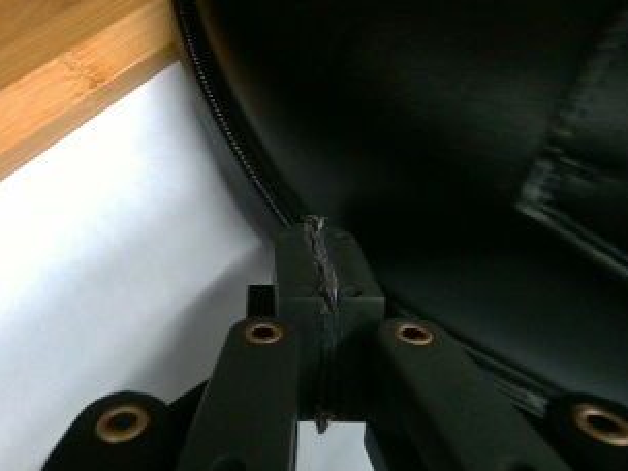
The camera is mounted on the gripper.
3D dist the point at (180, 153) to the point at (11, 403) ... 3.4 inches
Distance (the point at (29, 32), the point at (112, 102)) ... 1.6 inches
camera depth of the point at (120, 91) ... 5.8 inches
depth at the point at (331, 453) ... 3.8 inches
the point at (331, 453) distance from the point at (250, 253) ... 2.4 inches
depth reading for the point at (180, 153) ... 5.7 inches
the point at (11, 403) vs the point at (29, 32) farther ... The point at (29, 32)
